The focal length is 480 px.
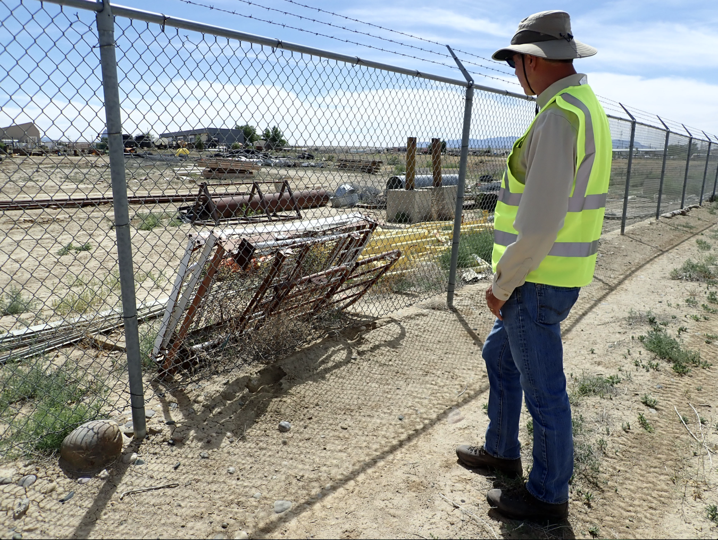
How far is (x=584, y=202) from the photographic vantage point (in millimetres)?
2061

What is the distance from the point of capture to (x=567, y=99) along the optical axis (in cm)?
197

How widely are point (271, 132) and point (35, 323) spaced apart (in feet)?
11.1

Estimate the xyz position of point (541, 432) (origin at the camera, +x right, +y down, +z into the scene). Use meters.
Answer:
(0.85, 0.76, 2.23)

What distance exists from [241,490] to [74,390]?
5.24ft

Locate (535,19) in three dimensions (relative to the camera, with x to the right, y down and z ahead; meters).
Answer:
(0.78, -1.10, 2.12)

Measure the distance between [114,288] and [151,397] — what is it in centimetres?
353

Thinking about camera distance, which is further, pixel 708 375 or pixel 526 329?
pixel 708 375

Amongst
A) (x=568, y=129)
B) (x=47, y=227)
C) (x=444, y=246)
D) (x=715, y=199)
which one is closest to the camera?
(x=568, y=129)

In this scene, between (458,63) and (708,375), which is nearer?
(708,375)

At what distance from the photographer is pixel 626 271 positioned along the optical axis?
25.3 ft

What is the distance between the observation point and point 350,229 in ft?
14.2

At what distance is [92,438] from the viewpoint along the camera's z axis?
2.72 metres

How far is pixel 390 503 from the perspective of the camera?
253 cm

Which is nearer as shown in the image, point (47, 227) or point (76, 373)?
point (76, 373)

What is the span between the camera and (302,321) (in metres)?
4.43

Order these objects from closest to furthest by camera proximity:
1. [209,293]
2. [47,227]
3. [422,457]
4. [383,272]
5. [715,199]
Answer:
[422,457] → [209,293] → [383,272] → [47,227] → [715,199]

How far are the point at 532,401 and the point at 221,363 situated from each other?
2476 millimetres

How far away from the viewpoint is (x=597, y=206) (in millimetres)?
2068

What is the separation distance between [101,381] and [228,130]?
2.07 m

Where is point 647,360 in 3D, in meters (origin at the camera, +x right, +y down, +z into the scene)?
(2.58, 0.81, 4.30)

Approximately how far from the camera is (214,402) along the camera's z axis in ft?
11.2

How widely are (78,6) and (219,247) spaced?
1.50 metres
